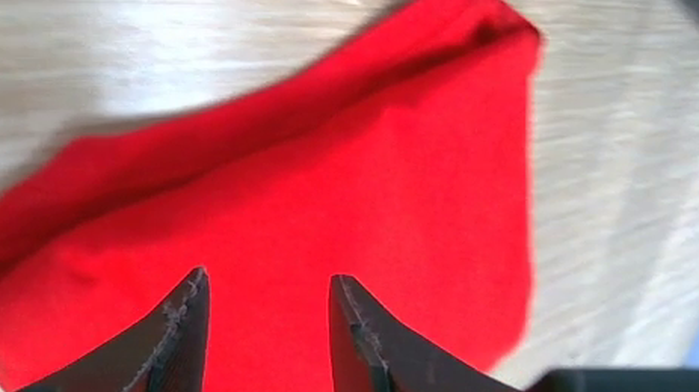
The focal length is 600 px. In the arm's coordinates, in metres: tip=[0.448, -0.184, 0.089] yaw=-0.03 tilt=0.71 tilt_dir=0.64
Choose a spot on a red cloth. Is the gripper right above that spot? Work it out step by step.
Red cloth: pixel (376, 168)
Spot straight below the gripper: (169, 192)
Error right in the image ≈ 0.083 m
Error up in the image ≈ -0.008 m (measured in the arm's xy plane; from this camera angle, the point appears above the landing spot)
Image right, in the arm's axes = (cos(yaw), sin(yaw)) = (cos(-0.03), sin(-0.03)) = (1.000, -0.030)
Image up, in the arm's axes = (-sin(yaw), cos(yaw)) = (0.030, 1.000)
Move = error right * image right + error up * image up = 0.083 * (1.000, -0.030) + (-0.008) * (0.030, 1.000) = (0.083, -0.010) m
New position = tip + move = (0.448, -0.184) + (0.083, -0.010) = (0.531, -0.194) m
Length of the move = sqrt(0.083^2 + (-0.010)^2) = 0.084 m
Lined up (within 0.02 m)? 0.084 >= 0.02, so no
